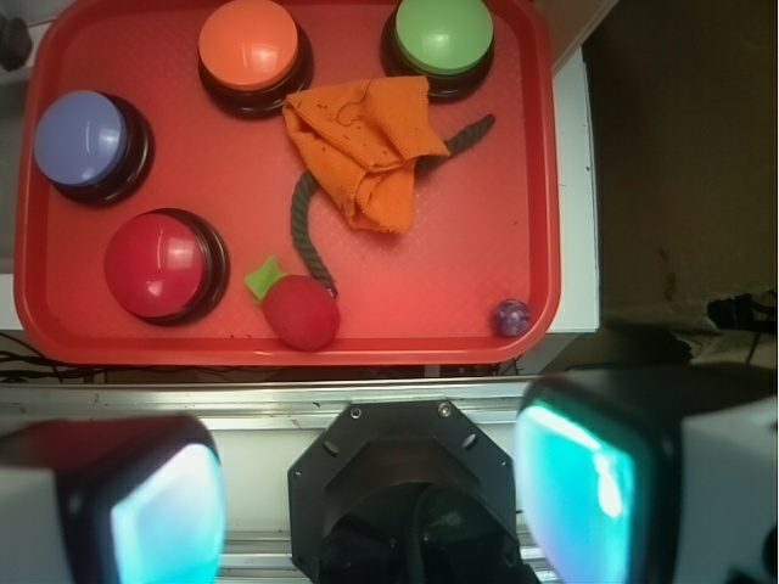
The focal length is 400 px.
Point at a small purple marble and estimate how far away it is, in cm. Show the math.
Location: (511, 316)
Edges: (492, 318), (530, 318)
Apparent span = 530 − 492 = 38 px
Real span ≈ 2.7 cm
Distance from the camera = focal length × real span / apparent span = 400 × 2.7 / 38 = 28.4 cm
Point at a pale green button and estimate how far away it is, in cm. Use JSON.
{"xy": [441, 40], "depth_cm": 26.9}
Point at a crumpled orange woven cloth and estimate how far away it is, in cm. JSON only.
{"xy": [366, 145], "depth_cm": 26.6}
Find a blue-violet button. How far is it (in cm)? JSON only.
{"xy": [85, 139], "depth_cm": 27.6}
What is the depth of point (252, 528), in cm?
28.5
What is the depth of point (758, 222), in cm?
22.7
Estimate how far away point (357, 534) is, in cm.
19.8
